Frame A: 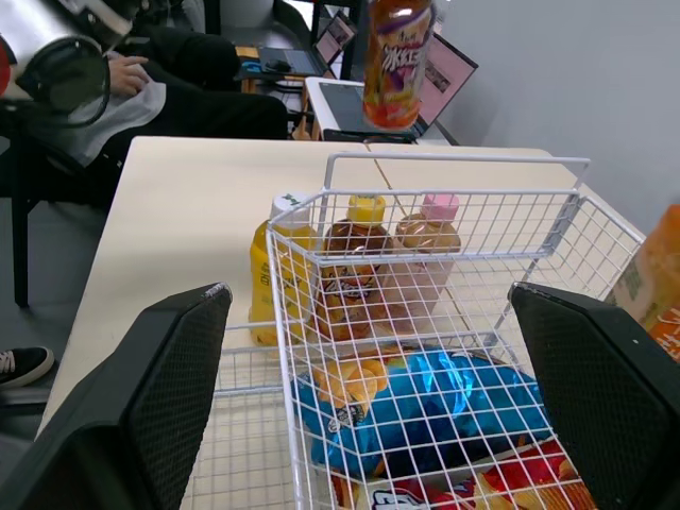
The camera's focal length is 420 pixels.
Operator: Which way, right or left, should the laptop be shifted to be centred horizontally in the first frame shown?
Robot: Left
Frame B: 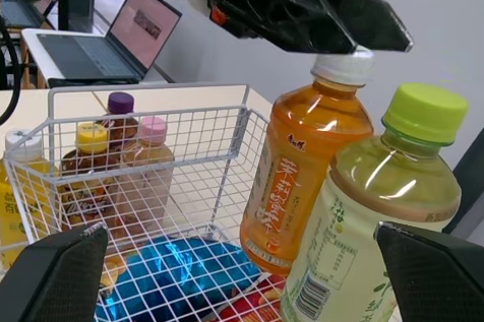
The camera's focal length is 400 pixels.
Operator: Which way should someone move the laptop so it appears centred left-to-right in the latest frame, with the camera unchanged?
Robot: Right
